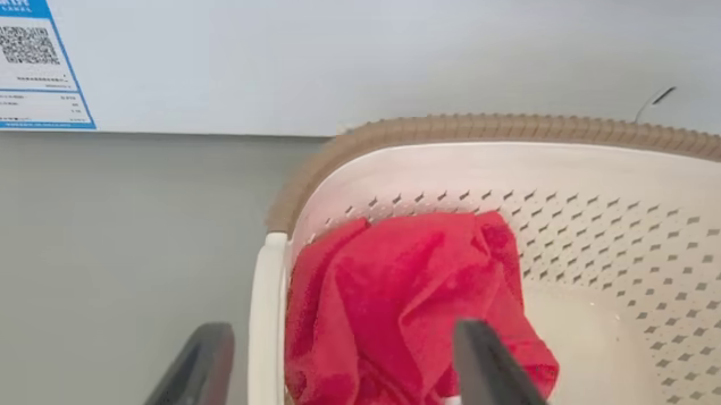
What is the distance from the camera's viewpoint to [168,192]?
36.8 centimetres

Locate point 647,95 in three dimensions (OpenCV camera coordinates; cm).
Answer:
(17.0, -6.3, 33.6)

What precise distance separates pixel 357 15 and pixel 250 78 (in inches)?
2.80

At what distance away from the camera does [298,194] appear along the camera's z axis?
0.228m

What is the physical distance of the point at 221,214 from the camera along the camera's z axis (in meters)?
0.367

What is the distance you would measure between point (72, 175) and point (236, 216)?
110 mm

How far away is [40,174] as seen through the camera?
1.178 ft

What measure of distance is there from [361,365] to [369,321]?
22mm

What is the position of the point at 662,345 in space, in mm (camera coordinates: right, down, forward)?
(200, 94, 362)

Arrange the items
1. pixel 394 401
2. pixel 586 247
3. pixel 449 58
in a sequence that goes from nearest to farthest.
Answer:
pixel 394 401 → pixel 449 58 → pixel 586 247

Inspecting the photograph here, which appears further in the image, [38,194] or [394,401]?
[38,194]

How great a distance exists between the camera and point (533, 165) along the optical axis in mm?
285

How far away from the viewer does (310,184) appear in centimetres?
23.2

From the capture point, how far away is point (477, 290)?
0.920 ft

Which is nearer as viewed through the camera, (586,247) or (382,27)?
(382,27)

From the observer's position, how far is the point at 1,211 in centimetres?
34.4

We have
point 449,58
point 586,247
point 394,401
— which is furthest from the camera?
point 586,247

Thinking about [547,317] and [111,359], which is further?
[547,317]

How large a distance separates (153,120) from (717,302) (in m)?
0.353

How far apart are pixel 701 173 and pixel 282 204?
221 millimetres

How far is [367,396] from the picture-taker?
10.03 inches

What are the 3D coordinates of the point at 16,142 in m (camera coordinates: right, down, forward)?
(-0.227, -0.040, 0.365)

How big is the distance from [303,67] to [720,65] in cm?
22.9
